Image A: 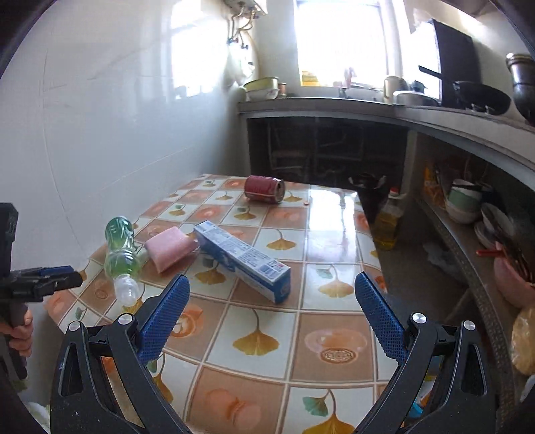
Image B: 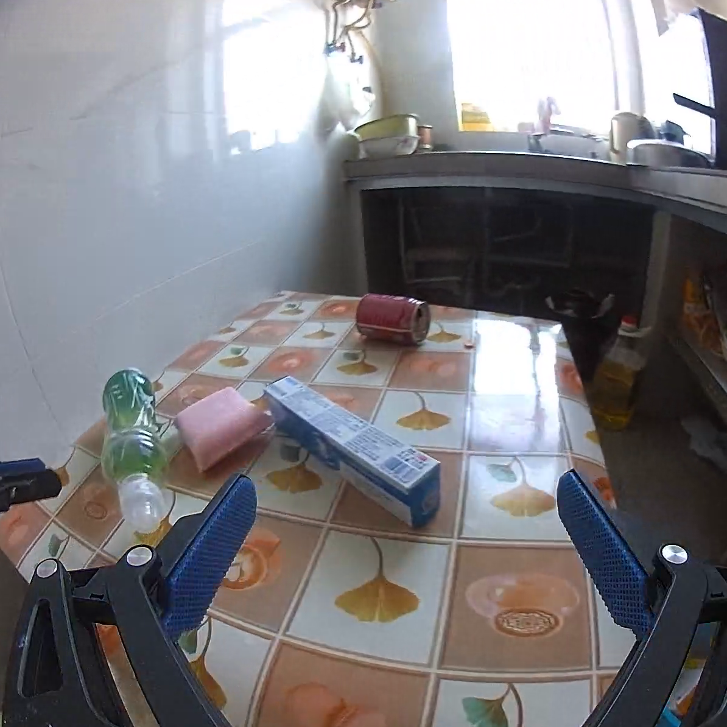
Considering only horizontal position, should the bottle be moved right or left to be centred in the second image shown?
right
